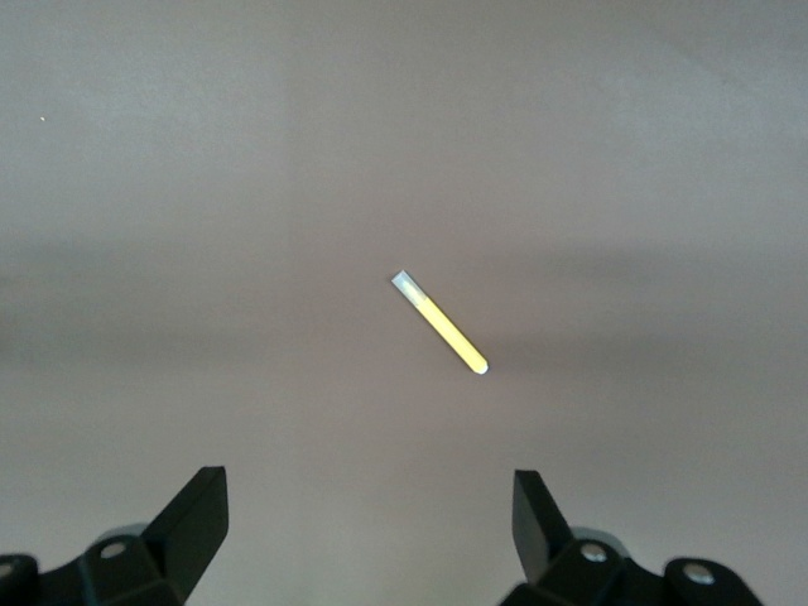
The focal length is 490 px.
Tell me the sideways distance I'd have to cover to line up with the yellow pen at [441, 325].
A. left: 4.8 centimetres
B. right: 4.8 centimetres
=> B.
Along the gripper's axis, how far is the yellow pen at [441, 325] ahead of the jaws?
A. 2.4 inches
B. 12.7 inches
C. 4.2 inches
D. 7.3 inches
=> B.
